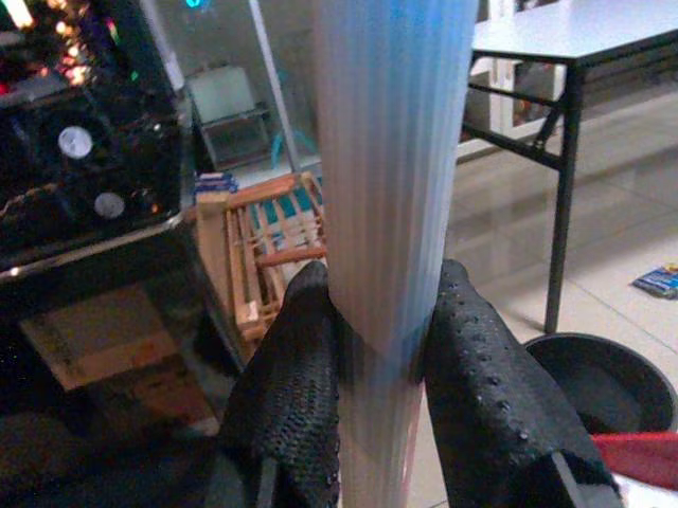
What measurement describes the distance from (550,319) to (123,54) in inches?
45.79

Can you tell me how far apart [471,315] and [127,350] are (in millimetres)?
741

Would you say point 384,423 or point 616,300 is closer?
point 384,423

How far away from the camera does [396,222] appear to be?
2.57 inches

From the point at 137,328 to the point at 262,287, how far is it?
222 mm

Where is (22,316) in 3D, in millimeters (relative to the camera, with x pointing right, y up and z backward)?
(-388, -79, -528)

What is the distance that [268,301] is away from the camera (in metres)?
0.78

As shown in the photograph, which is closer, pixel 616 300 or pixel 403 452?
pixel 403 452

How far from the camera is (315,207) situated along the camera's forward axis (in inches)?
41.07

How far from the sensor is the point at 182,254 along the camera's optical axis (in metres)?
0.55

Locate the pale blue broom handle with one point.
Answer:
(387, 159)

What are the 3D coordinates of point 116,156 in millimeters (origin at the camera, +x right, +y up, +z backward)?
(-385, 167, -742)

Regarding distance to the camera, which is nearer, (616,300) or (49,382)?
(49,382)

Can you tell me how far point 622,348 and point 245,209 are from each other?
84.3 cm

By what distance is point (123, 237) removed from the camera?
1.718 feet

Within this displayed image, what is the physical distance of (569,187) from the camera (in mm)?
896

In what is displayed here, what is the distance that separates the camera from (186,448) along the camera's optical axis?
0.81 m

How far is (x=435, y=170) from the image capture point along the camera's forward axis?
6.4cm
